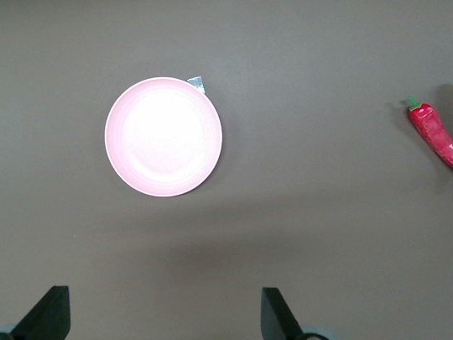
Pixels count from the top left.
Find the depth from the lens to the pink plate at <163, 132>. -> 55.3 centimetres
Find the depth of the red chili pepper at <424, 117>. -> 50.0 centimetres
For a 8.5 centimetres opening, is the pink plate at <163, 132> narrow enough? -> no
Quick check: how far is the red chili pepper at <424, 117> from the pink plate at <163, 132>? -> 41.3 centimetres
